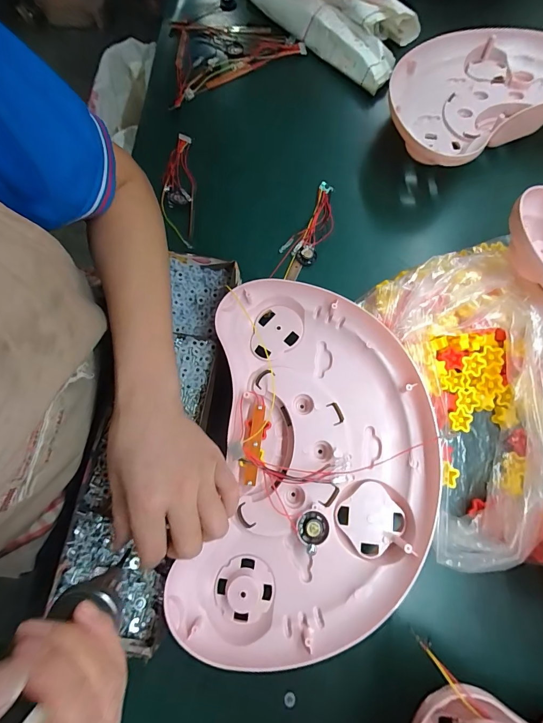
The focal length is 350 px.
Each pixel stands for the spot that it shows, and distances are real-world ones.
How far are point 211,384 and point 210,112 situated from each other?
0.447 metres

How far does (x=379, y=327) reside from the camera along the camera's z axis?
357 mm

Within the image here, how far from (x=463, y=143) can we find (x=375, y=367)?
341 millimetres

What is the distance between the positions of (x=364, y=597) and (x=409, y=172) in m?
0.548

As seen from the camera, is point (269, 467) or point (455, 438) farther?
point (455, 438)

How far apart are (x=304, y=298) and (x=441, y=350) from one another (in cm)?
17.1

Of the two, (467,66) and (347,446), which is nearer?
(347,446)

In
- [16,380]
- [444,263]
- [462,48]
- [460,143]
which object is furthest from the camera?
[462,48]

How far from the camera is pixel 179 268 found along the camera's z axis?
1.375 ft

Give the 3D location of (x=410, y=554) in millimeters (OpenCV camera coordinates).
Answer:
(124, 169, 313)

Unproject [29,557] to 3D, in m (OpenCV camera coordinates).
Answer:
(-0.242, 0.196, 0.369)

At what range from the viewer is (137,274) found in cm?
31.0

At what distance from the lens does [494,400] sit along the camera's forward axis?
39.1 cm

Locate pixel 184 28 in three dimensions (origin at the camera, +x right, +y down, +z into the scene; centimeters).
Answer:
(-14.7, -56.7, 56.5)

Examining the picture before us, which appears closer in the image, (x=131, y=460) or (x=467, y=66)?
(x=131, y=460)

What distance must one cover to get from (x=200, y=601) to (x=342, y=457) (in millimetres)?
179

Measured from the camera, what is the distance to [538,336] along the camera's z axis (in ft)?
1.143

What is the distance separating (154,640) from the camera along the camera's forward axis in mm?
316

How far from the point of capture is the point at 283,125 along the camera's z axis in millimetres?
523

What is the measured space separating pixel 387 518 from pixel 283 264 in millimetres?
320

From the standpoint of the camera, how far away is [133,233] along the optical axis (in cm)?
31.6

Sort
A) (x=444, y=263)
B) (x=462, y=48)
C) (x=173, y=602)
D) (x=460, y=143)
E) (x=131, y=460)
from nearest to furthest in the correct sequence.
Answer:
(x=131, y=460) < (x=173, y=602) < (x=444, y=263) < (x=460, y=143) < (x=462, y=48)

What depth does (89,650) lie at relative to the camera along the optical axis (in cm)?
18.0
